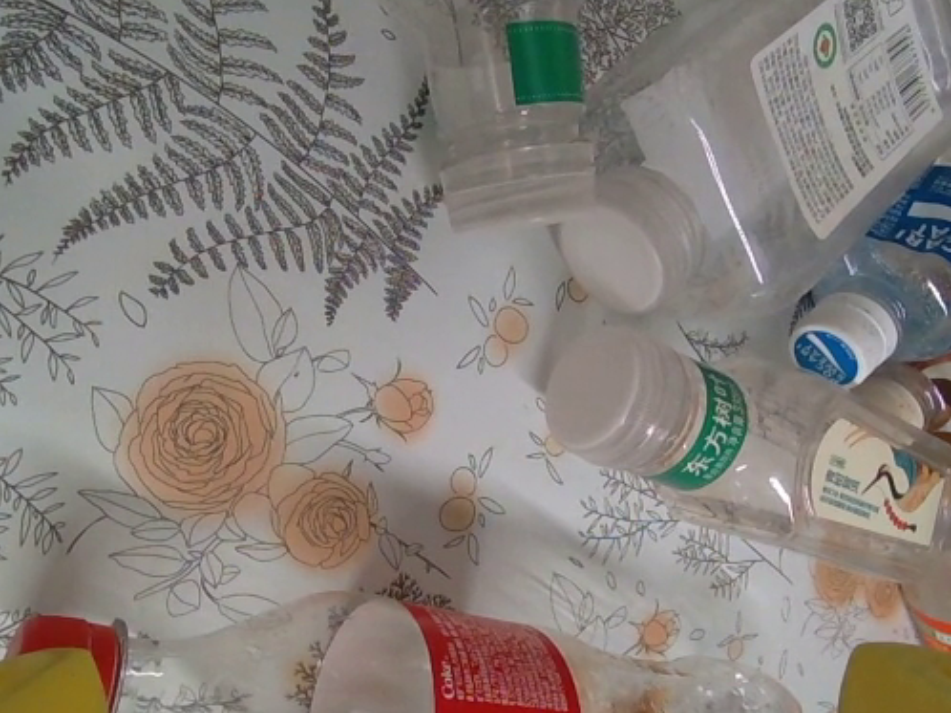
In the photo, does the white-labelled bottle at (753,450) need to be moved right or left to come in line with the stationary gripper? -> left
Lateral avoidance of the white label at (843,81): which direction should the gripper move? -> left
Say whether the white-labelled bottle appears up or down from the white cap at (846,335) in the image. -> down
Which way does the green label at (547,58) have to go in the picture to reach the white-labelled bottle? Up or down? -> down
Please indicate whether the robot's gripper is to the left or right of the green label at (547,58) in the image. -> left
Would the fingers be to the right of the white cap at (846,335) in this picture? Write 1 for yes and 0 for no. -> 0
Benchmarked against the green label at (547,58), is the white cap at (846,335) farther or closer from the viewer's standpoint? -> farther
